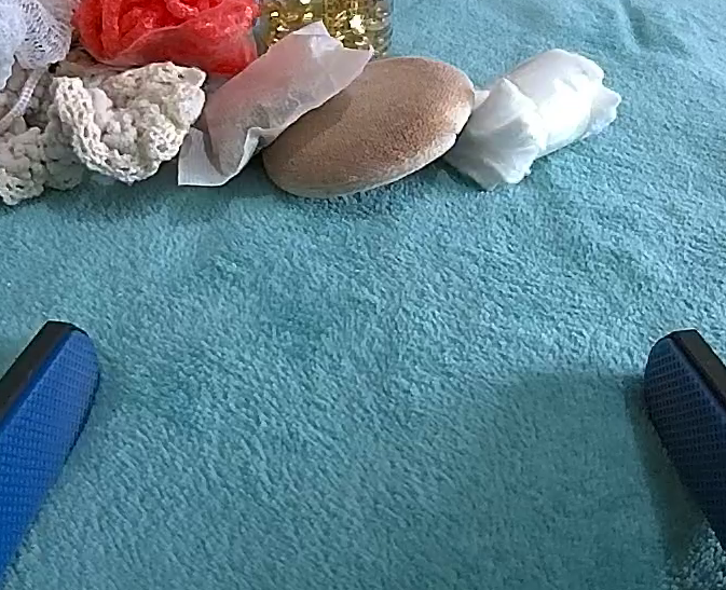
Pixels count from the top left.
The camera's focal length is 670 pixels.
Q1. Ranking point x=402, y=413 and point x=113, y=110 by distance from the camera, which comes out farther? Return JSON.
A1. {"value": "point x=113, y=110"}

Q2. For this image, is point x=374, y=431 less than 200 mm away from the camera? Return JSON.
A2. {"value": true}

Q3. Is point x=529, y=8 more remote from the camera than point x=388, y=238? Return JSON.
A3. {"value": true}

